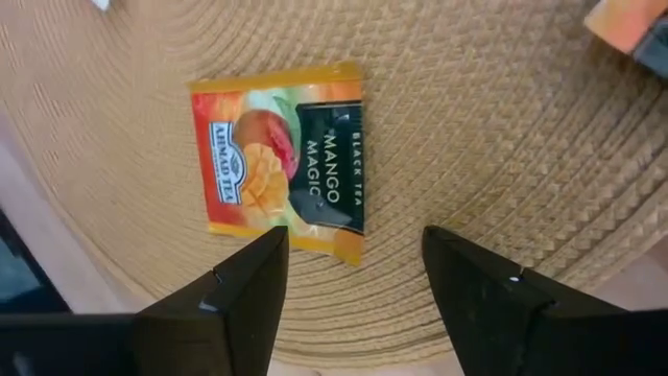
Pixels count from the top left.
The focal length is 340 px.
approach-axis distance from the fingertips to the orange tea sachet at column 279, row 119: 0.028 meters.
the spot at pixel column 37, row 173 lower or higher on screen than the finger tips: Higher.
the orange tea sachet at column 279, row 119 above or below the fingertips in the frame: Above.
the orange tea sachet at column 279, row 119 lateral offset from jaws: Left by 0.029 meters.
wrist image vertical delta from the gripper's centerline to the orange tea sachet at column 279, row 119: Up by 0.036 meters.
